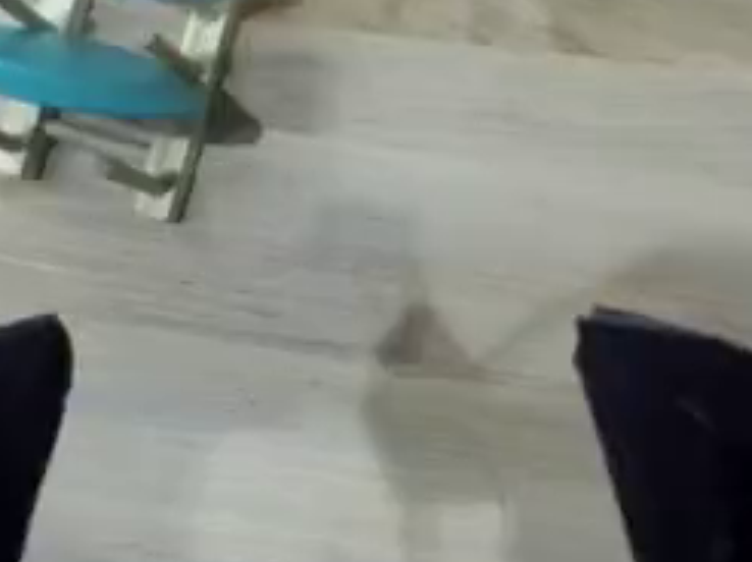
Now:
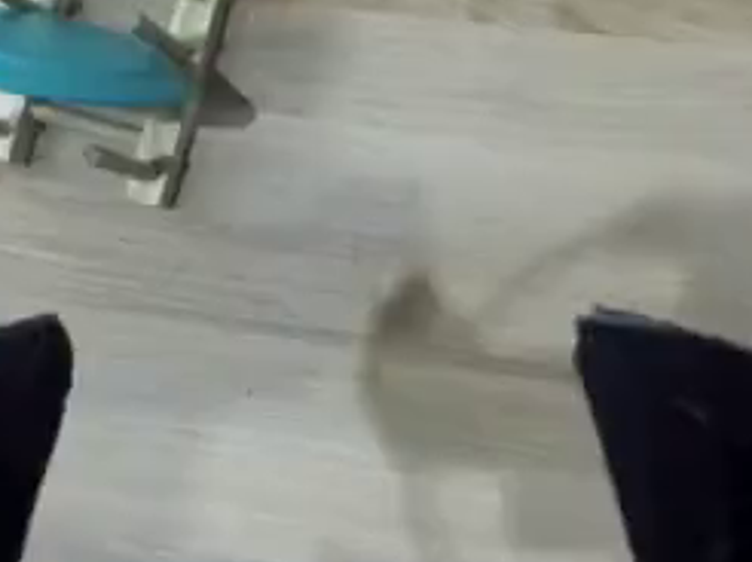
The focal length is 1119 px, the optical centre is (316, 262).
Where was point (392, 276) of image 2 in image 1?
[393, 290]
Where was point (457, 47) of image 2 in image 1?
[457, 68]
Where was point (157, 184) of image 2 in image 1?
[166, 198]
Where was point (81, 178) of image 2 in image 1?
[91, 192]
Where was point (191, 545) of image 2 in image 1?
[193, 554]
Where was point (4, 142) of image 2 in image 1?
[17, 156]
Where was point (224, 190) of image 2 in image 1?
[230, 206]
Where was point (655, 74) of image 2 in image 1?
[650, 95]
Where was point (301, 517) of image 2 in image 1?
[302, 527]
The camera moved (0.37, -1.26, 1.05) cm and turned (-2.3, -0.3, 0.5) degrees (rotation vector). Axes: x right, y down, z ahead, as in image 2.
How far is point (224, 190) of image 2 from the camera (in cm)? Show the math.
In image 1: (230, 206)
Lens distortion: small
Without the rotation = (230, 206) rotated by (2.3, 0.3, -0.5) degrees = (235, 162)
Disparity in y = 162 − 190 = -28 px
Pixels from centre = 162 − 262 = -100 px
Depth = (focal length × move down − pixels from centre × move ahead) / disparity = (1119 × (-1.26) − (-100) × 1.05) / (-28) = (-1409.94 − (-105)) / (-28) = -1304.94 / (-28) = 46.6 cm
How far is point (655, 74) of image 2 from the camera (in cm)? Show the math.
In image 1: (650, 95)
Lens distortion: small
Without the rotation = (650, 95) rotated by (2.3, 0.3, -0.5) degrees = (657, 46)
Disparity in y = 46 − 74 = -28 px
Pixels from centre = 46 − 262 = -216 px
Depth = (focal length × move down − pixels from centre × move ahead) / disparity = (1119 × (-1.26) − (-216) × 1.05) / (-28) = (-1409.94 − (-226.8)) / (-28) = -1183.14 / (-28) = 42.3 cm
